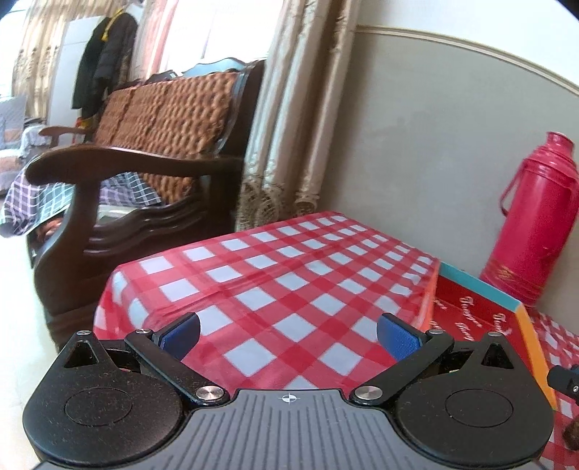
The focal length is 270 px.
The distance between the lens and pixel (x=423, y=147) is 54 cm.
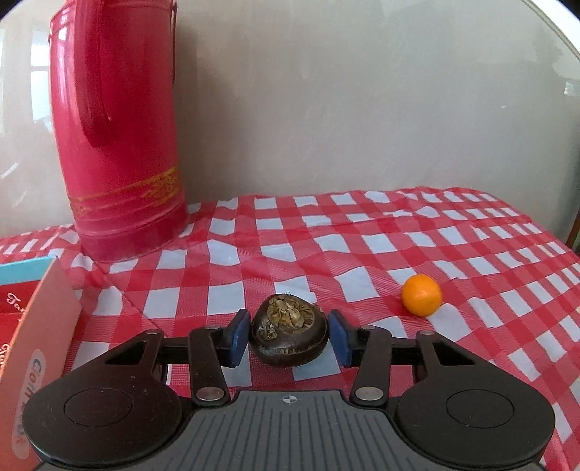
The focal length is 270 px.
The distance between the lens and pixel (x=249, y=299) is 21 cm.
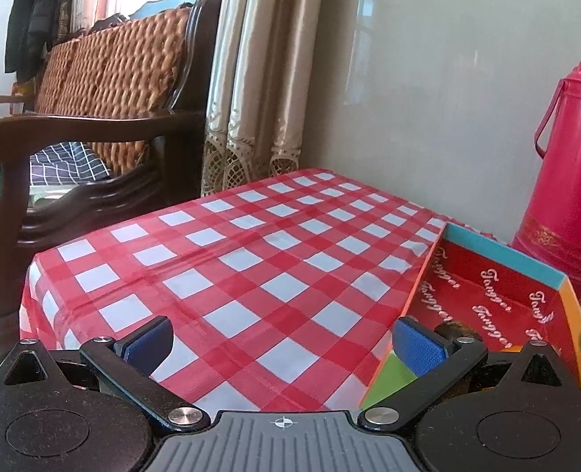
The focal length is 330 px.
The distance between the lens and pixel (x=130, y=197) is 66 cm.
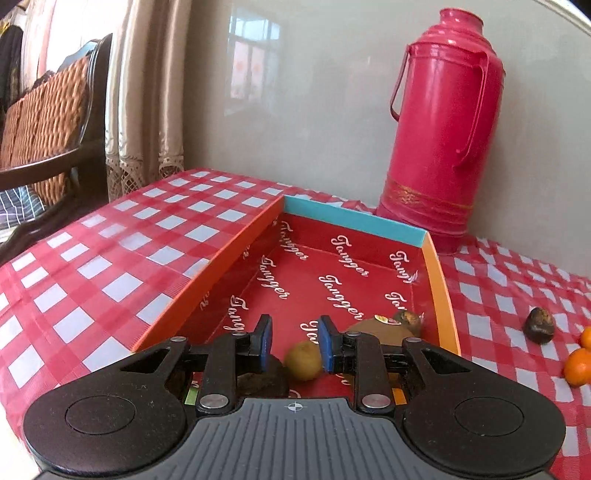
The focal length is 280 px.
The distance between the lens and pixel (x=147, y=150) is 51 cm.
